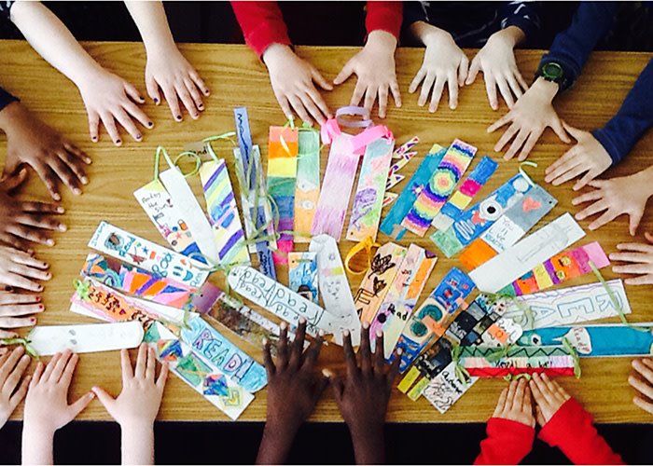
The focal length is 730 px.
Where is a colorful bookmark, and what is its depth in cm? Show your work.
Position in the image: (439, 187)
Opposite edges: (411, 231), (466, 143)
Size in pixels = √((466 − 411)² + (231 − 143)²) = 104 px
Physical size ≈ 18.1 cm
Distance = focal length × physical size ÷ size in pixels = 730 × 18.1 ÷ 104 = 127.0 cm
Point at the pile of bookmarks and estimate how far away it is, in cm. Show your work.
Position in the image: (317, 274)
Opposite edges: (89, 255), (620, 283)
Size in pixels = √((620 − 89)² + (283 − 255)²) = 532 px
Physical size ≈ 90.5 cm
Distance = focal length × physical size ÷ size in pixels = 730 × 90.5 ÷ 532 = 124.2 cm
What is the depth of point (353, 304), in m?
1.224
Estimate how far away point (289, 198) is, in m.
1.264
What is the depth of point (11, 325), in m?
1.193
